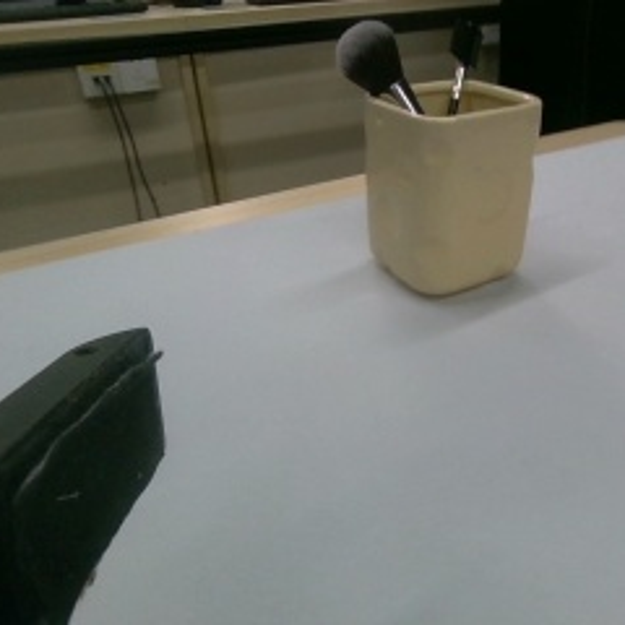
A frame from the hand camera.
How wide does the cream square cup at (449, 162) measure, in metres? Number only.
0.094
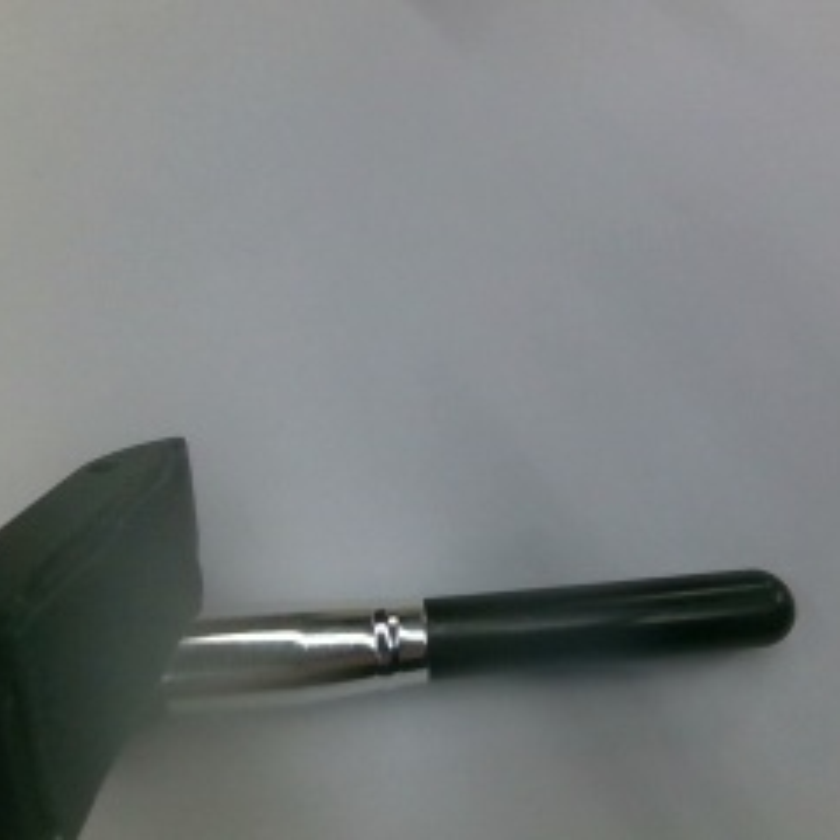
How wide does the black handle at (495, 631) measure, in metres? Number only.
0.014
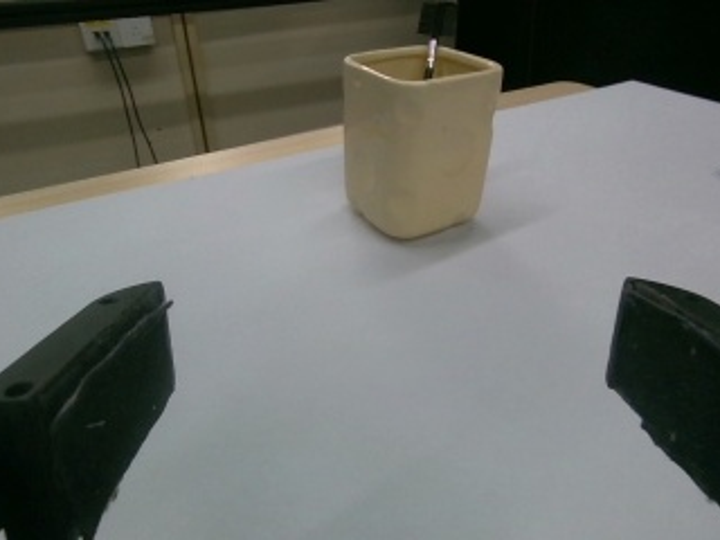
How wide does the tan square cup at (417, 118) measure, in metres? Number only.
0.096
